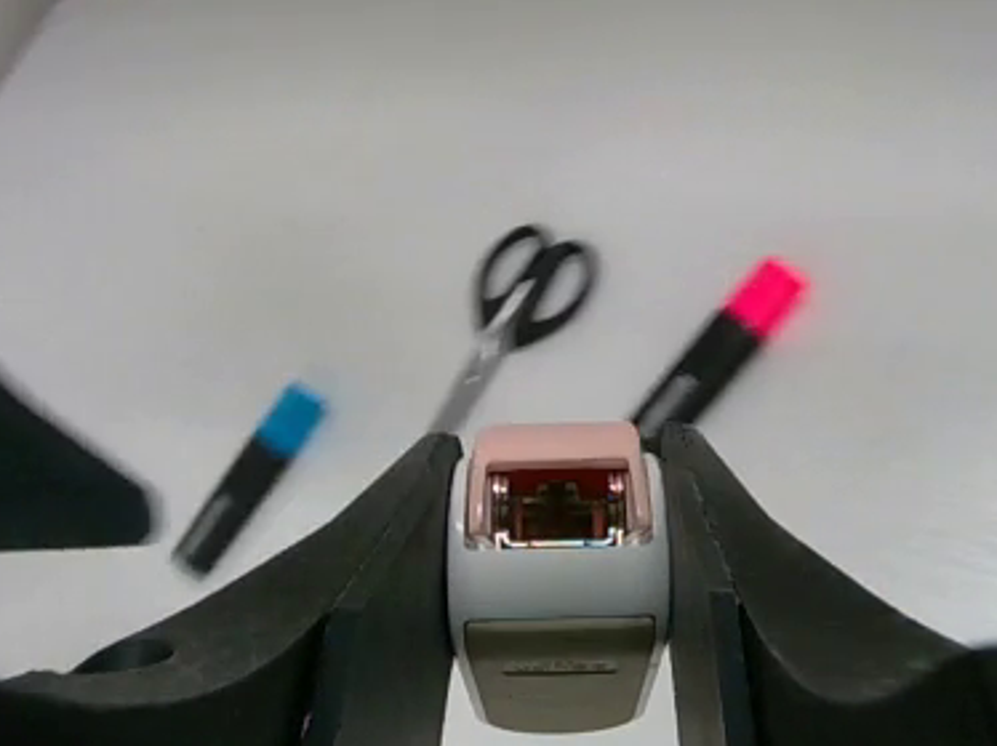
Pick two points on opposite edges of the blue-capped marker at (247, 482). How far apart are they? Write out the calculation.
Physical size: about 10.5 cm
Opposite edges: (187, 569), (311, 392)
Apparent size = sqrt((311 - 187)^2 + (569 - 392)^2) = 216 px
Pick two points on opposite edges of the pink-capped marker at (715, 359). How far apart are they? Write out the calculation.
Physical size: about 9.7 cm
Opposite edges: (652, 436), (792, 268)
Apparent size = sqrt((792 - 652)^2 + (436 - 268)^2) = 219 px
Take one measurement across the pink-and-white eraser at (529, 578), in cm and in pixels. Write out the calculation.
Physical size: about 1.9 cm
Opposite edges: (446, 578), (667, 578)
Apparent size = 667 - 446 = 221 px
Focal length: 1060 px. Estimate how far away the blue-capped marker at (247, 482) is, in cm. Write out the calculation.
Distance from the camera = focal length * physical size / apparent size = 1060 * 10.5 / 216 = 51.5 cm
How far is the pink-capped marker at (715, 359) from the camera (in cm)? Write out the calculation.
Distance from the camera = focal length * physical size / apparent size = 1060 * 9.7 / 219 = 46.9 cm
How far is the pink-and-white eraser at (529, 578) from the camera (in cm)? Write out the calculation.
Distance from the camera = focal length * physical size / apparent size = 1060 * 1.9 / 221 = 9.1 cm
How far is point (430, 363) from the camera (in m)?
0.536
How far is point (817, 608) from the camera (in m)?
0.083
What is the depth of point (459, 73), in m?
0.634
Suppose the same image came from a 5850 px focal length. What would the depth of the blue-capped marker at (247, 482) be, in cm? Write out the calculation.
Distance from the camera = focal length * physical size / apparent size = 5850 * 10.5 / 216 = 284.4 cm
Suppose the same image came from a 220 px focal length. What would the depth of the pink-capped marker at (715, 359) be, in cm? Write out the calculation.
Distance from the camera = focal length * physical size / apparent size = 220 * 9.7 / 219 = 9.7 cm
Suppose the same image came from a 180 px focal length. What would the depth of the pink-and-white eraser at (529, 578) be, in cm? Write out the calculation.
Distance from the camera = focal length * physical size / apparent size = 180 * 1.9 / 221 = 1.5 cm
